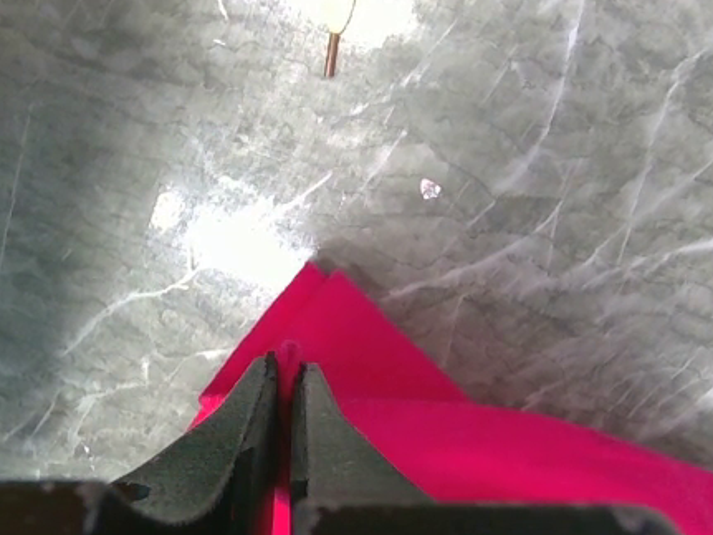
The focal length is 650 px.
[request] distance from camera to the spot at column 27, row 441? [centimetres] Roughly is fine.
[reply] About 27 centimetres.
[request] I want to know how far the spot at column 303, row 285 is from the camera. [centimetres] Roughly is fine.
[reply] About 23 centimetres.
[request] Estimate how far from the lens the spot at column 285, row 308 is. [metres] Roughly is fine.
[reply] About 0.24 metres.
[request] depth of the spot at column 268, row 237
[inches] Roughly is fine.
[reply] About 9 inches.
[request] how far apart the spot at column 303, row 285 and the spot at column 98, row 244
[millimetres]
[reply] About 80 millimetres.
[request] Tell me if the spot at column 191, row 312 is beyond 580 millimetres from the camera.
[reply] No.
